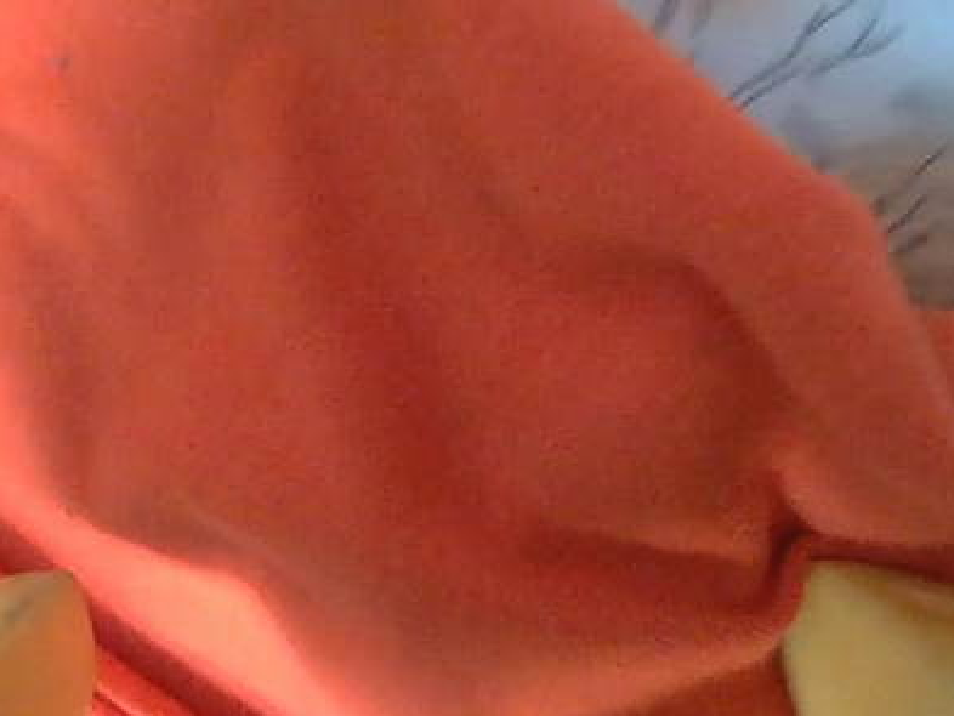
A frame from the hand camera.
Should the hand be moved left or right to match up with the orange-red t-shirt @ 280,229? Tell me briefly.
The orange-red t-shirt @ 280,229? left.
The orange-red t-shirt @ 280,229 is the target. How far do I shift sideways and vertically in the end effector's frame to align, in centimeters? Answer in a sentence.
It's 1.6 cm to the left and 3.4 cm up in the gripper's frame.
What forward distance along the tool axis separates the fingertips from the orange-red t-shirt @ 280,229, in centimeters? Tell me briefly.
Estimated 1.8 cm.
